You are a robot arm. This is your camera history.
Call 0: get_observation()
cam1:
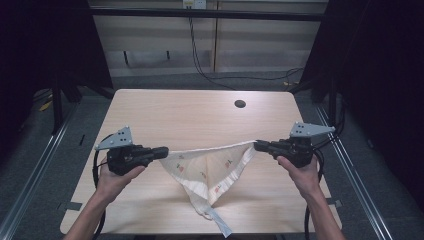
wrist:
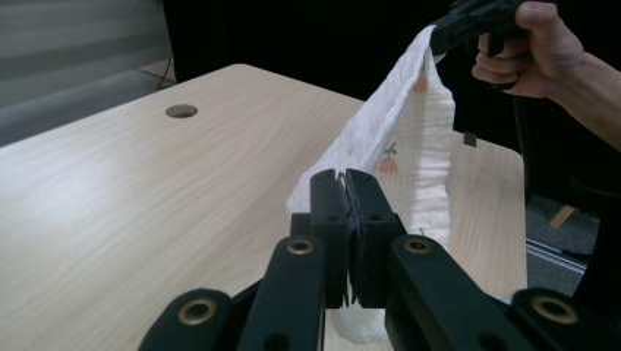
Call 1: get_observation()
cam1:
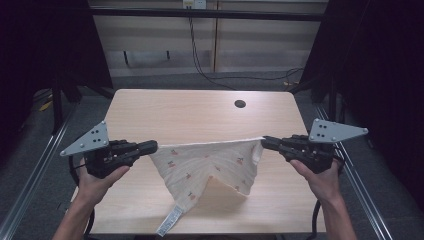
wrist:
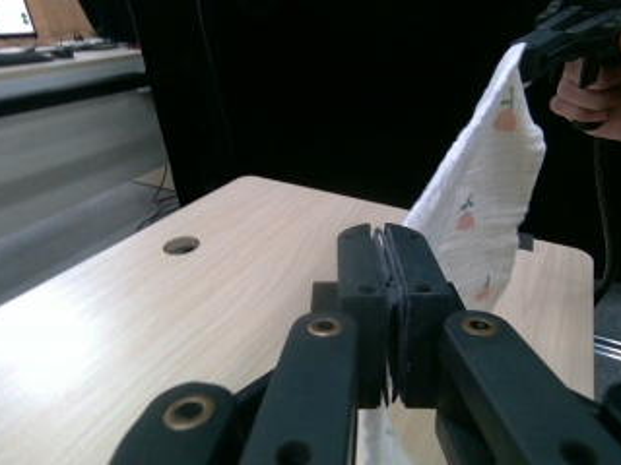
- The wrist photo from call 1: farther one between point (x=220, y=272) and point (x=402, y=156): Point (x=402, y=156).
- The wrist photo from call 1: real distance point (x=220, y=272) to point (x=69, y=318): 170 millimeters.
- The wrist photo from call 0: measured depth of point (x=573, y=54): 307 millimeters.
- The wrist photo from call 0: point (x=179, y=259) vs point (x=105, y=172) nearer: Point (x=179, y=259).
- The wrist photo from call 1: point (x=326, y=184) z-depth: 1352 millimeters.
